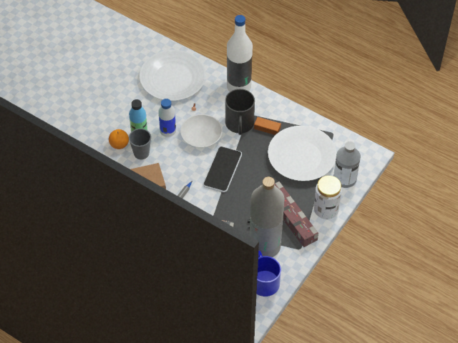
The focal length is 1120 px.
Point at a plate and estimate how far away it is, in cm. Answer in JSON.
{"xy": [302, 153], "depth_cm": 331.1}
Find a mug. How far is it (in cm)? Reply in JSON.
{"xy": [268, 276], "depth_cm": 306.9}
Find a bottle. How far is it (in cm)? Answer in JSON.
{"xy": [239, 57], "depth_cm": 330.1}
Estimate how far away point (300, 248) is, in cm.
312.5
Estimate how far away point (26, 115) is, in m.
2.68
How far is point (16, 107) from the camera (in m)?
2.70
